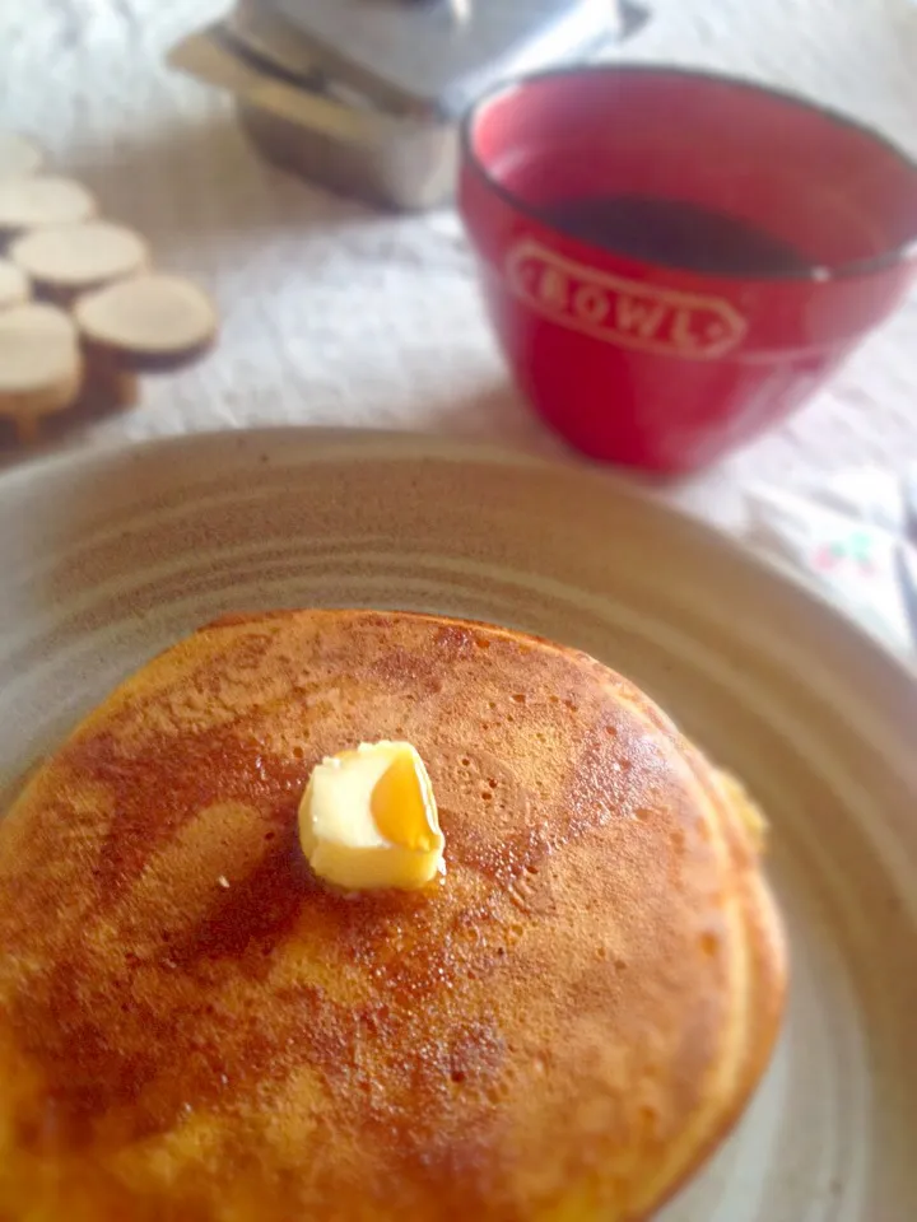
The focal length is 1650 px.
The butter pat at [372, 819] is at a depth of 26.4 centimeters.
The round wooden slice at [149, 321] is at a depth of 37.4 centimeters.
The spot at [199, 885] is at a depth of 26.9 centimeters.
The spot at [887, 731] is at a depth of 30.3 centimeters.
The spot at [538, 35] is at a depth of 43.2 centimeters.
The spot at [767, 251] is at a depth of 36.9 centimeters.
